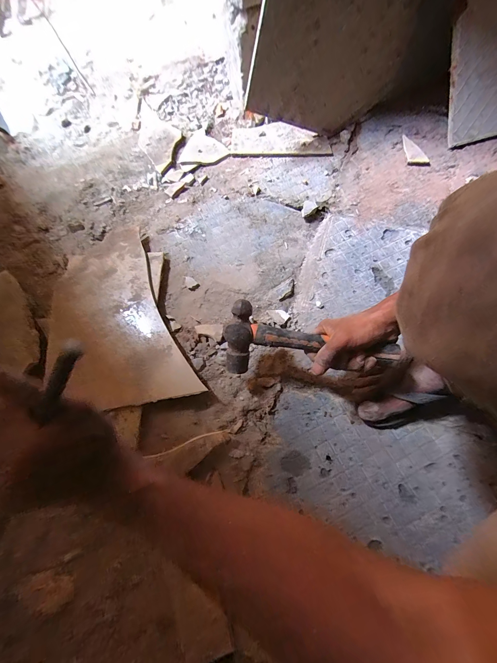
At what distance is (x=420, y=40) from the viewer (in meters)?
0.661

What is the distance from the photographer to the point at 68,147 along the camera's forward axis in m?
0.765

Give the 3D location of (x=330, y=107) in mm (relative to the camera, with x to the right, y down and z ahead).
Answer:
(201, -548, 674)

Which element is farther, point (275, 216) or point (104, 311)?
point (275, 216)

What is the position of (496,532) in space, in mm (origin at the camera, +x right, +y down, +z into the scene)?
(219, 177, 243)

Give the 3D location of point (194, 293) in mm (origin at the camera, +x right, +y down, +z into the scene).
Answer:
(-113, -81, 580)

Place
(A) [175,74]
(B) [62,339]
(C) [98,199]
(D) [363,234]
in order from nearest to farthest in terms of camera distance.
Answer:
(B) [62,339] < (D) [363,234] < (C) [98,199] < (A) [175,74]

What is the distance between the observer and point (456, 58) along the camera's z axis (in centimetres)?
59.9

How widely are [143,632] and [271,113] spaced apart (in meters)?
0.969

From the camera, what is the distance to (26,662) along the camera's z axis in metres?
0.377

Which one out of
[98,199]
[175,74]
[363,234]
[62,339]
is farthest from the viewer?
[175,74]

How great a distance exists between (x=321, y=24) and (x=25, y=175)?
0.791 meters

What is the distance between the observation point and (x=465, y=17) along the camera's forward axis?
0.570 m

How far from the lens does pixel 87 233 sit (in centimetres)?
65.2

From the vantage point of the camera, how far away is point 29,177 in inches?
28.82

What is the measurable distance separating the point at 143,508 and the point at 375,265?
626 millimetres

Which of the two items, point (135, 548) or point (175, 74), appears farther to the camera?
point (175, 74)

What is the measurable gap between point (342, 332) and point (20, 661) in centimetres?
63.1

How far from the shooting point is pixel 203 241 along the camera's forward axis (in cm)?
62.5

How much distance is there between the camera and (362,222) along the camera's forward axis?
0.620m

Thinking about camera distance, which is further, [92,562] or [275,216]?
[275,216]

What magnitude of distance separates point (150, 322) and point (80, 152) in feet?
1.973

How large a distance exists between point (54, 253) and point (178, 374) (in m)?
0.439
